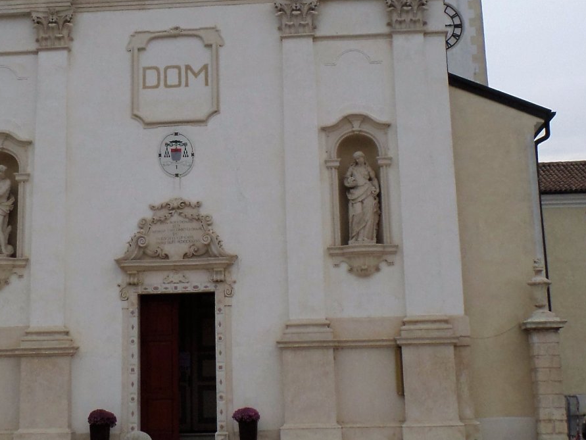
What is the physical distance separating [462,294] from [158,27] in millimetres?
7679

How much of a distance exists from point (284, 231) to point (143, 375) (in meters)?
3.70

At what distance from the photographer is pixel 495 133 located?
19.8m

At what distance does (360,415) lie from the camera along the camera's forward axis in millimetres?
18529

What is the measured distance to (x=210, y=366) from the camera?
2070 centimetres

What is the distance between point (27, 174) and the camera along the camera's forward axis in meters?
19.3

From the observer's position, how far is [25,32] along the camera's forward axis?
1978 centimetres

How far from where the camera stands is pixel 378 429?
726 inches

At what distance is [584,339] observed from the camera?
36.5 meters

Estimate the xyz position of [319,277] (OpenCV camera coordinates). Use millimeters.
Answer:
(463, 1027, 18657)

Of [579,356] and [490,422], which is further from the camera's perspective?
[579,356]

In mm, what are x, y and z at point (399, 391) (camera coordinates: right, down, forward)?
(1864, 2992, 18515)

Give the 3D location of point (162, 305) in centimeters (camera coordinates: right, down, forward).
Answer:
(-244, 158, 1913)

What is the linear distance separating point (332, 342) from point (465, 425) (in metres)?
2.70

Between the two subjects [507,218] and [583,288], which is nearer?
[507,218]

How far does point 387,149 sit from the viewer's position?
19.2 m

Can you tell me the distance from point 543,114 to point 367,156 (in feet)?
11.4

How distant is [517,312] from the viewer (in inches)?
756

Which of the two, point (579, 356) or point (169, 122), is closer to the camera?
point (169, 122)

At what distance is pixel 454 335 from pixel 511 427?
197cm

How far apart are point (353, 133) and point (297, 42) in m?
2.05
